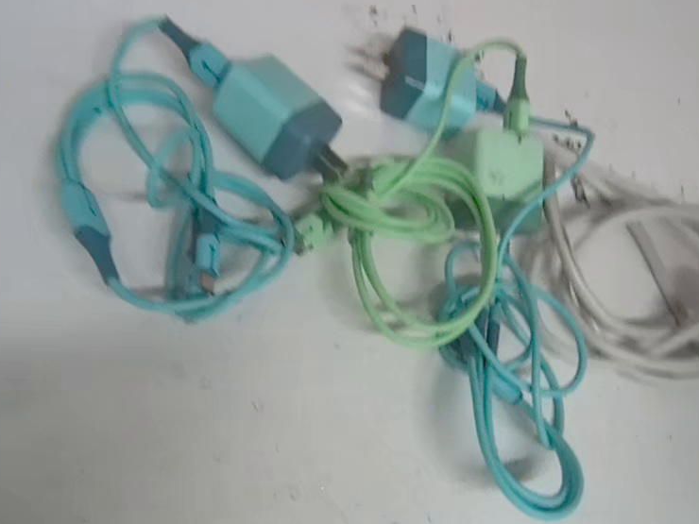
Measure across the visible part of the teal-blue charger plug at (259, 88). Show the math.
Actual size ~ 3.9 cm
Edge pixels: (223, 128), (283, 63)
Size in pixels = sqrt((283 - 223)**2 + (128 - 63)**2) = 88 px
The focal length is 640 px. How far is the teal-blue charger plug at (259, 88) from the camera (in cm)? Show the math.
Depth = focal length * actual size / size in pixels = 640 * 3.9 / 88 = 28.4 cm
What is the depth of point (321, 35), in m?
0.348
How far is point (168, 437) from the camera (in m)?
0.230
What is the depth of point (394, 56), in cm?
33.9
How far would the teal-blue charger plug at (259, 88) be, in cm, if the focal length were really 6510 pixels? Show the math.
Depth = focal length * actual size / size in pixels = 6510 * 3.9 / 88 = 288.5 cm
